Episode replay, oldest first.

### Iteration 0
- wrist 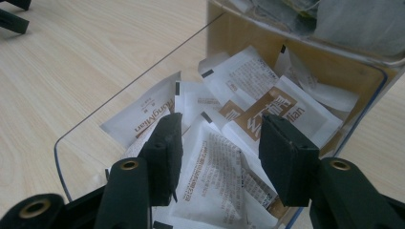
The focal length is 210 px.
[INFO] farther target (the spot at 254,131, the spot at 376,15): The spot at 254,131

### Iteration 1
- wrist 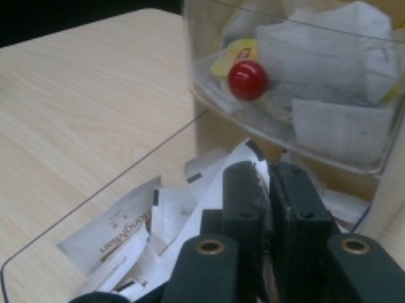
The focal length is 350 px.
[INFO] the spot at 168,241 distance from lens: 0.20 m
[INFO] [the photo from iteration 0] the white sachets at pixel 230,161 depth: 0.11 m

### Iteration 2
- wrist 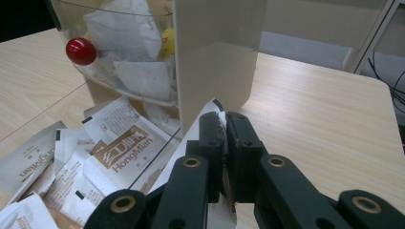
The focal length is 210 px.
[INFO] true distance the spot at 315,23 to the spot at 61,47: 1.18 m

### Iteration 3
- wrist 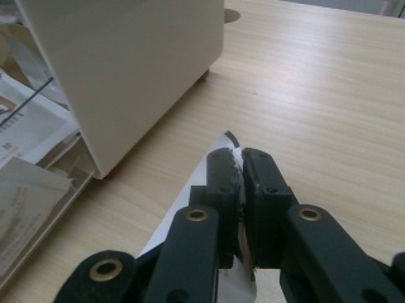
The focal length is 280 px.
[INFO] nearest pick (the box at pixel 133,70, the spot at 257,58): The box at pixel 133,70
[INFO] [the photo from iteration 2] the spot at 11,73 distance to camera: 0.38 m
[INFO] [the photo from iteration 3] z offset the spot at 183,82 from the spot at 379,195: 0.03 m
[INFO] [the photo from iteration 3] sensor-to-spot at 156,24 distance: 0.15 m
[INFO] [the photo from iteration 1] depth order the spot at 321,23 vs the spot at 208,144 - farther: The spot at 208,144
